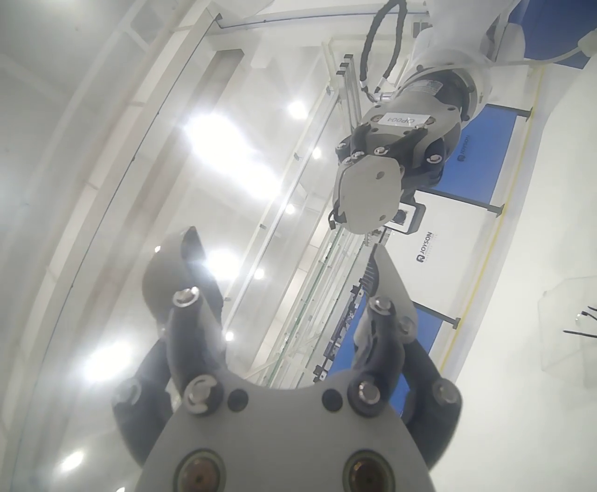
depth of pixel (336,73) 4.51 m from the camera.
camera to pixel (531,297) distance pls Close to 0.33 m.
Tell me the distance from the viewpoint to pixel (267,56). That's 5.41 m.
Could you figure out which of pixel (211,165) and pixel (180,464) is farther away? Probably pixel (211,165).
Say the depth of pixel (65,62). 4.05 m, roughly.
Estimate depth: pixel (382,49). Maybe 4.00 m.
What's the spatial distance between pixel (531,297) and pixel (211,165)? About 6.45 m apart.
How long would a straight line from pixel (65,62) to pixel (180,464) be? roughly 7.25 m
